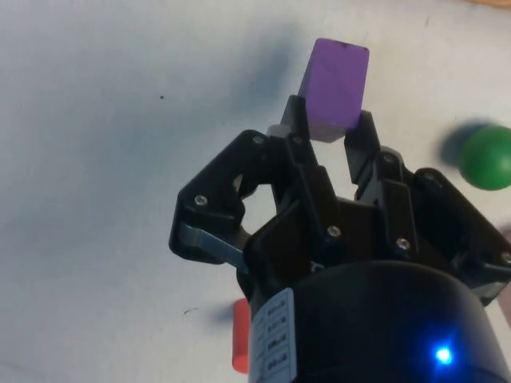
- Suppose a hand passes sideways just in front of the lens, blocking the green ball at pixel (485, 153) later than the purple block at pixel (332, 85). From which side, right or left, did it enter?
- Left.
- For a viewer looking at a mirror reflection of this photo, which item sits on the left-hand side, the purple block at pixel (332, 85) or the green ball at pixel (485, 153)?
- The green ball.
